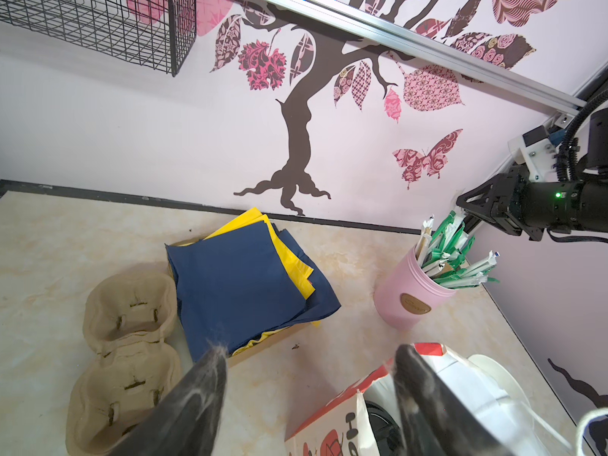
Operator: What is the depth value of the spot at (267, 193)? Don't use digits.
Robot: Sixty-four centimetres
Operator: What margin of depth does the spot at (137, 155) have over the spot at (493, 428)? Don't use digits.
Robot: Thirty centimetres
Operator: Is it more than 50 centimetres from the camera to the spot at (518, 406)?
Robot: Nope
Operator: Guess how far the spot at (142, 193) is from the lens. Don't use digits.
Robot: Fifty-eight centimetres
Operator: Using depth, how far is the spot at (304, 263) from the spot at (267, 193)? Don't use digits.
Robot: Twenty-two centimetres
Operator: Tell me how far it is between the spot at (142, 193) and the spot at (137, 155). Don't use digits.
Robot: Nine centimetres
